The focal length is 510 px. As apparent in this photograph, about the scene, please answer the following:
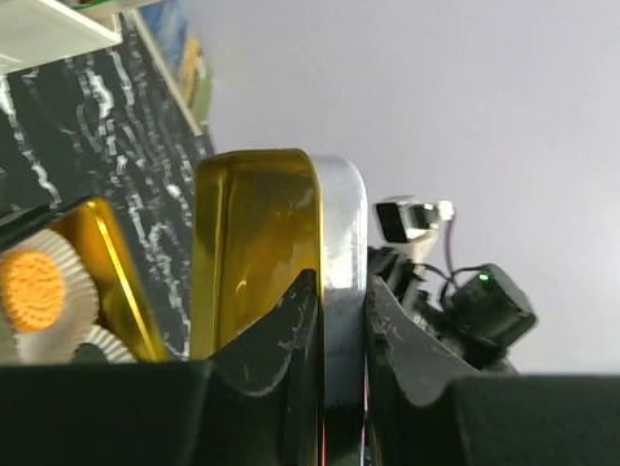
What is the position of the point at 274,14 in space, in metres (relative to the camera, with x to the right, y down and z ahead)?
(-0.050, -0.311, 0.715)

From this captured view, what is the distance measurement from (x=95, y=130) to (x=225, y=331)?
0.326m

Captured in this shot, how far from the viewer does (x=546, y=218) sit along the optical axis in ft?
2.529

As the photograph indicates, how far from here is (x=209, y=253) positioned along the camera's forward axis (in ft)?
0.598

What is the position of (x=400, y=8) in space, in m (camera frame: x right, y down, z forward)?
(0.127, -0.317, 0.694)

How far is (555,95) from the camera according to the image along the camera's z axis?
2.322ft

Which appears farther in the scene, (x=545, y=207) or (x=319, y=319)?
(x=545, y=207)

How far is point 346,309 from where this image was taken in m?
0.120

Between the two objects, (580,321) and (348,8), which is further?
(580,321)

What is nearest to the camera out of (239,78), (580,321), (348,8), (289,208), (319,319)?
(319,319)

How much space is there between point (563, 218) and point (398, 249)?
0.448 m

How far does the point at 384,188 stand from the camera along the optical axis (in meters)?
0.785

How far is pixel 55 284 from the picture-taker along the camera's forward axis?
33.1 centimetres

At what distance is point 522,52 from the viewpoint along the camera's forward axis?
2.277ft

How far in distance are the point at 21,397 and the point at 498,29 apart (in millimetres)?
774

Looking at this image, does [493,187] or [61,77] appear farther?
[493,187]

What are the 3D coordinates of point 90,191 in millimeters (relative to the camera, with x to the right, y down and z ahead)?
(-175, -34, 418)

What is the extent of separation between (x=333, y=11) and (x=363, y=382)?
0.683 m

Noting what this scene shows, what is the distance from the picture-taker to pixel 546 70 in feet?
2.289

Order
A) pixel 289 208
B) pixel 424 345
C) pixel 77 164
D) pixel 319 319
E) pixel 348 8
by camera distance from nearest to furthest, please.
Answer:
pixel 424 345 < pixel 319 319 < pixel 289 208 < pixel 77 164 < pixel 348 8

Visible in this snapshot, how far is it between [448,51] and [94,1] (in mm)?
551

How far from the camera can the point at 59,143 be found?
0.391m

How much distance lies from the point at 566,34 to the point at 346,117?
335 millimetres
